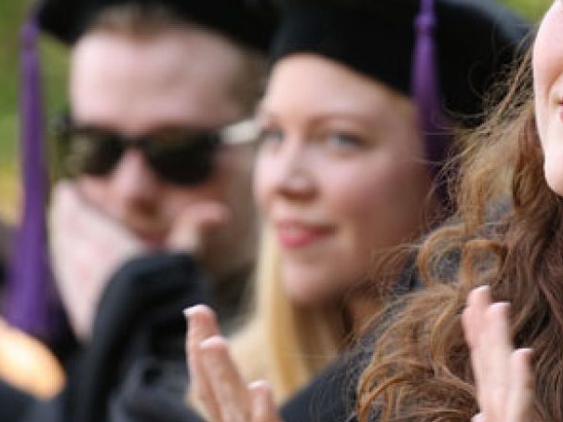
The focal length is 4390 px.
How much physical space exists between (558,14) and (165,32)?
16.9 ft

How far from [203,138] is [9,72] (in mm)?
9824

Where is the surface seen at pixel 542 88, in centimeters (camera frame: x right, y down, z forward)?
(36, -17, 608)

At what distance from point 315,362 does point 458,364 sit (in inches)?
114

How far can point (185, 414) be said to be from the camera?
369 inches

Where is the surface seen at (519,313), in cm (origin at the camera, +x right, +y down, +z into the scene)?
(34, 15, 629)

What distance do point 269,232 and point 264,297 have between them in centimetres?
16

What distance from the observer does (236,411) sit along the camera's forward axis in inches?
222

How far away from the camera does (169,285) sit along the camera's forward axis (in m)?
10.4

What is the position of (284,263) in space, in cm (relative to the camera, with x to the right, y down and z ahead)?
(1, 11, 911)

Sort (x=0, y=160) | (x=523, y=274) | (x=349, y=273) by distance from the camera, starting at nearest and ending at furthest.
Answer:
(x=523, y=274)
(x=349, y=273)
(x=0, y=160)

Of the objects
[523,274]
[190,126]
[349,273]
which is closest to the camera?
[523,274]

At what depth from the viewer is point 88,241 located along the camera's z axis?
1110 cm

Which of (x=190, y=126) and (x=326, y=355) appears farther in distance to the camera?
(x=190, y=126)

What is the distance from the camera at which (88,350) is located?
10.7 metres

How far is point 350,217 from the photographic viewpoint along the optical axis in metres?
8.93

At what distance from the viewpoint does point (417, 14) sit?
916cm

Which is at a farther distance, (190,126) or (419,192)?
(190,126)

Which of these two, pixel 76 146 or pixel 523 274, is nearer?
pixel 523 274

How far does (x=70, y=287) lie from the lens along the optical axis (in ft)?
37.9

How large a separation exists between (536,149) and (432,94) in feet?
8.19

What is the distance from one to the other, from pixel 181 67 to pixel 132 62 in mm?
125

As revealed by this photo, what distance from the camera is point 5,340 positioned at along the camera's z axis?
1498 centimetres
